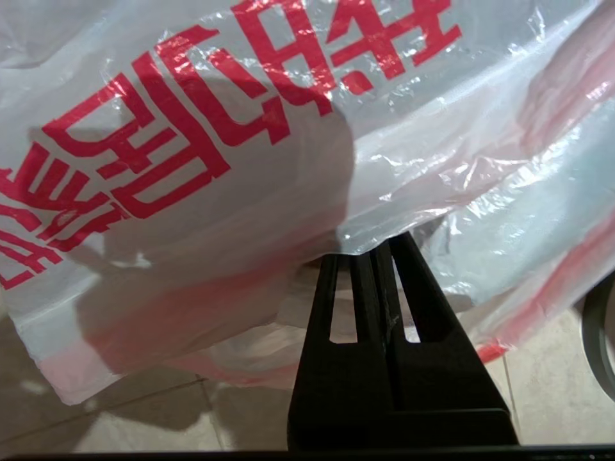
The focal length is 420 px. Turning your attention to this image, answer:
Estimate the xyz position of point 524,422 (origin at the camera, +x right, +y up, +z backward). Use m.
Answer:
(0.239, -0.211, -0.442)

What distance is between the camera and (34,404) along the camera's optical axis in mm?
401

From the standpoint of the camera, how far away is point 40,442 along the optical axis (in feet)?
1.327

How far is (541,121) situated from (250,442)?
419 millimetres

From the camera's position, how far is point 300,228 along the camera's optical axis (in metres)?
0.101

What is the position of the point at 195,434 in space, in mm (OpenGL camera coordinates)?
(-111, -203, -414)

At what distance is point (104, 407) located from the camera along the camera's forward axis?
40.6 centimetres

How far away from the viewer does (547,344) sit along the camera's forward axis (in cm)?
43.6

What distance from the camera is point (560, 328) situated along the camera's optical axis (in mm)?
435

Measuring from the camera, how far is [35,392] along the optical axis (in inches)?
15.75

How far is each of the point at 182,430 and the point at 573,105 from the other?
1.416 ft

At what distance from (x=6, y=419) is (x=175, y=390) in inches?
6.15

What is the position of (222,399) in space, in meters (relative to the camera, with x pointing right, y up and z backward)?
(-0.084, -0.167, -0.413)

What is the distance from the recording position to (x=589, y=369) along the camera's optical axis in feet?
1.452

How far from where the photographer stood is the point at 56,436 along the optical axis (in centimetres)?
40.5
